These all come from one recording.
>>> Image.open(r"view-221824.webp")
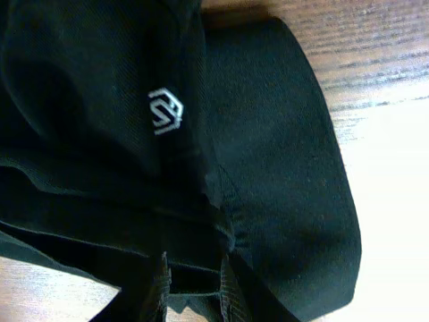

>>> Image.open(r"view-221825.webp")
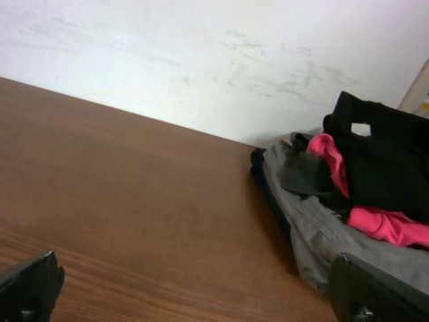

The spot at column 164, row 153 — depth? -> Roughly 0.50 meters
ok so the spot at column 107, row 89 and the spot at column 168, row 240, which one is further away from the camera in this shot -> The spot at column 107, row 89
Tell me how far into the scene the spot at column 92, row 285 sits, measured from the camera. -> Roughly 0.26 meters
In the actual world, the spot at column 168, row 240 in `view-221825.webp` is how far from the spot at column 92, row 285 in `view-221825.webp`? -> Roughly 0.10 meters
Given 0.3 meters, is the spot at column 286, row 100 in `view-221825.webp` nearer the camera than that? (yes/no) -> No
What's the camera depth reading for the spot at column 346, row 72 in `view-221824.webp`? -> Roughly 0.13 meters
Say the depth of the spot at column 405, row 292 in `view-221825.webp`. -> Roughly 0.07 meters
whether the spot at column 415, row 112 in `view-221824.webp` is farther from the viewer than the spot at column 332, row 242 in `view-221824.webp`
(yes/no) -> No
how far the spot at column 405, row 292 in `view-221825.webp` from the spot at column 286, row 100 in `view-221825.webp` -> Roughly 0.55 meters
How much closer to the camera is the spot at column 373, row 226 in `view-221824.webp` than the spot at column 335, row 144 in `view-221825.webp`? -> 0.22 meters
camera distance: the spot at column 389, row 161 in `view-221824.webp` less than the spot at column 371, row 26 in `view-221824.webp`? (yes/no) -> No
